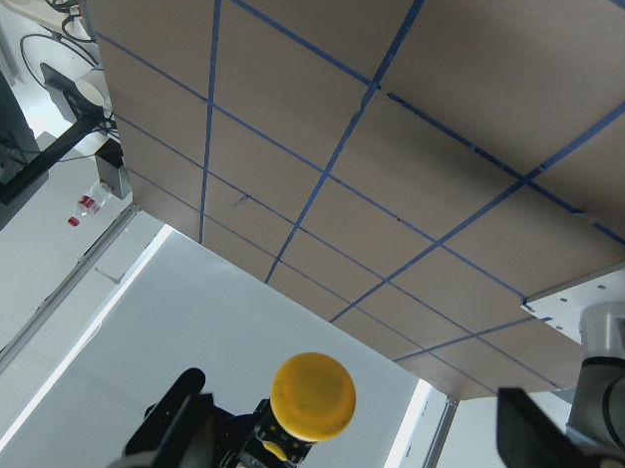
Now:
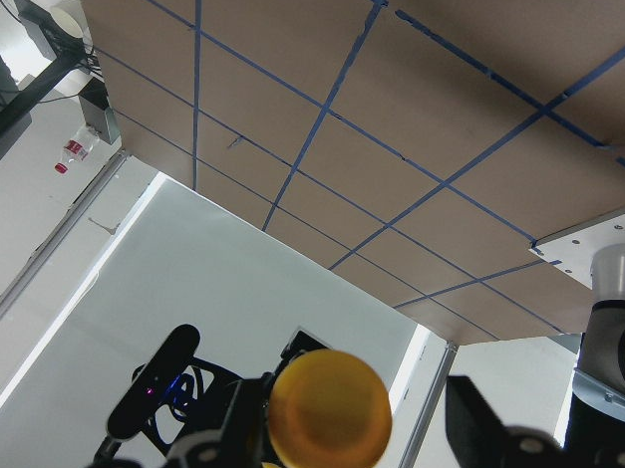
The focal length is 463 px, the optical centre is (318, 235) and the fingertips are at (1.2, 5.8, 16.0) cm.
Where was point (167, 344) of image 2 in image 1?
[176, 385]
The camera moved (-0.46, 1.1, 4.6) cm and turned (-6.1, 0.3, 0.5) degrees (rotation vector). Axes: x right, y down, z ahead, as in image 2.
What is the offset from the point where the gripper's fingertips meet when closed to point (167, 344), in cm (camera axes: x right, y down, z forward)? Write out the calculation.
Same point in image 1: (176, 385)
Lens distortion: small, but the point shifts too little to triangulate reliably
Estimated depth ≈ 33.5 cm
Right of the camera = (x - centre x) × depth / focal length = (167 - 318) × 33.5 / 463 = -10.9 cm
Down from the camera = (y - centre y) × depth / focal length = (344 - 235) × 33.5 / 463 = 7.9 cm
From the fingertips = (right, down, depth) - fingertips = (-10.9, 7.9, 33.5) - (1.2, 5.8, 16.0) = (-12.1, 2.1, 17.5) cm
Would closing now pinch that exact spot? no
